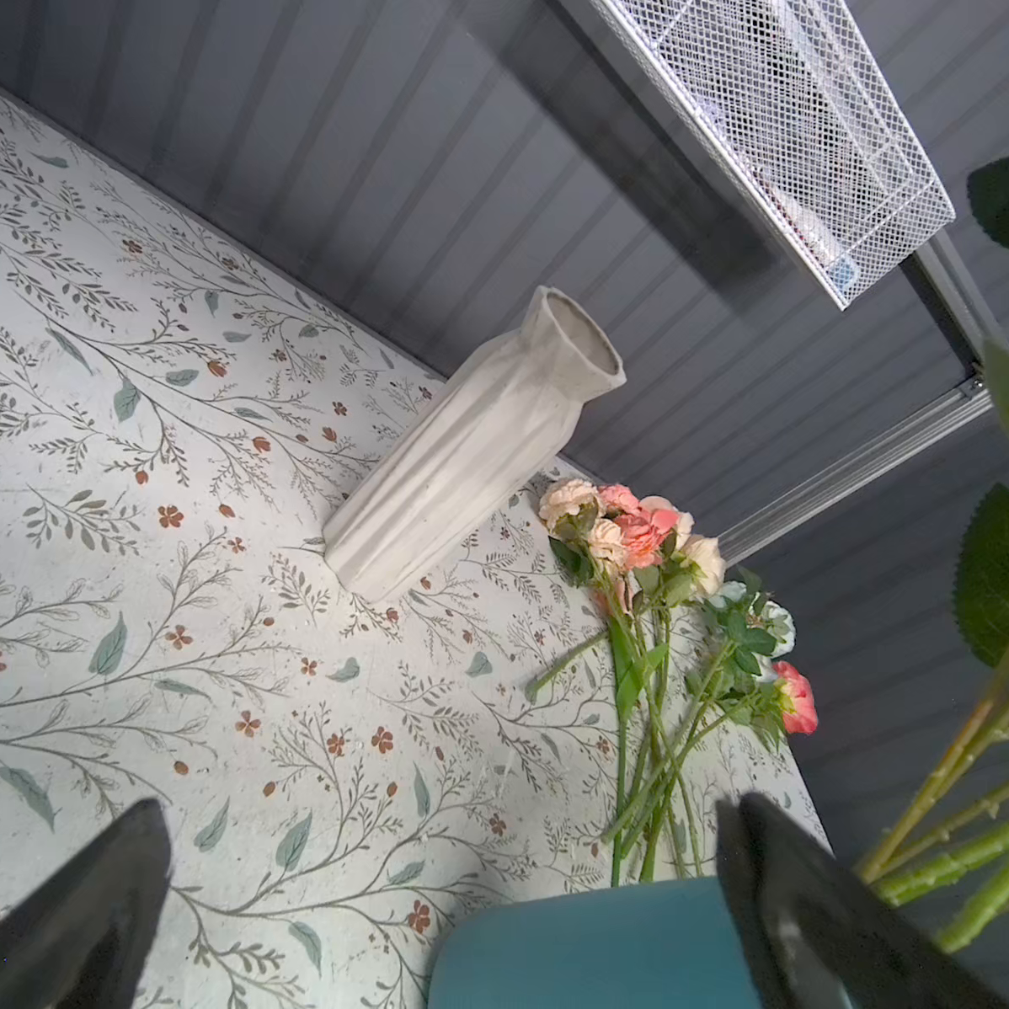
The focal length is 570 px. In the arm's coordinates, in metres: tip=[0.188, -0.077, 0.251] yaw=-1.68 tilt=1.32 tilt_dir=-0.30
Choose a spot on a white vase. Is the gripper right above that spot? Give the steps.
White vase: pixel (478, 454)
Spot straight below the gripper: (81, 1007)
Gap right in the picture ≈ 0.088 m
Gap up in the picture ≈ 0.233 m
Picture right, in the arm's axes = (cos(yaw), sin(yaw)) = (cos(-1.68), sin(-1.68)) = (-0.109, -0.994)
Picture up, in the arm's axes = (-sin(yaw), cos(yaw)) = (0.994, -0.109)
Move = gap right × picture right + gap up × picture up = 0.088 × (-0.109, -0.994) + 0.233 × (0.994, -0.109) = (0.222, -0.113) m
New position = tip + move = (0.188, -0.077) + (0.222, -0.113) = (0.410, -0.190) m
Distance to move = √(0.222² + (-0.113)²) = 0.249 m
Lined up (within 0.02 m)? 0.249 ≥ 0.02, so no
